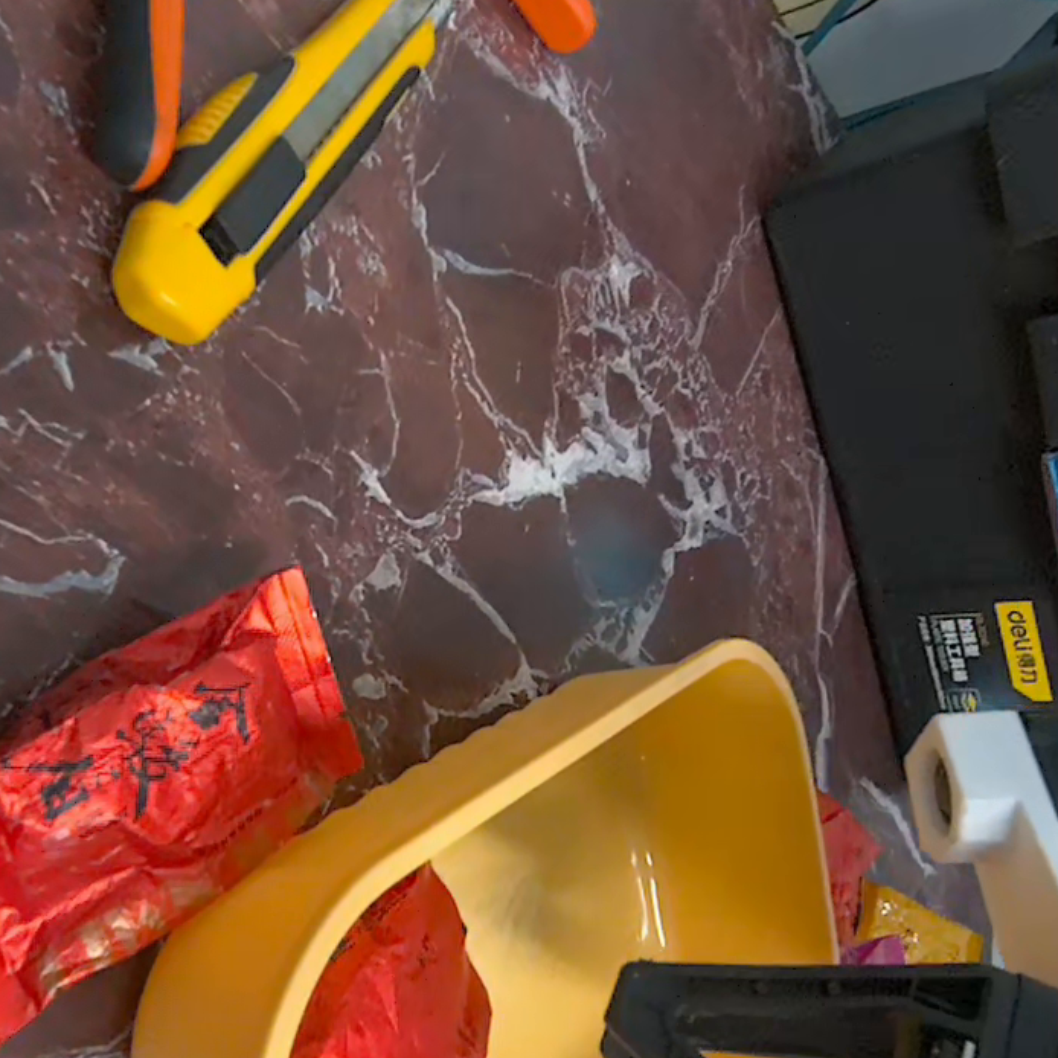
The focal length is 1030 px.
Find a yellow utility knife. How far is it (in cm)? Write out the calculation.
Pixel: (276, 141)
Edges: (223, 88), (340, 180)
Size in pixels = √((340 - 223)² + (180 - 88)²) = 149 px
Real size ≈ 3.6 cm
Depth = focal length · real size / size in pixels = 1030 · 3.6 / 149 = 24.9 cm
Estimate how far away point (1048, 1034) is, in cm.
20.8
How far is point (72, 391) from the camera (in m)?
0.233
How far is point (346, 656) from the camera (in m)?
0.289
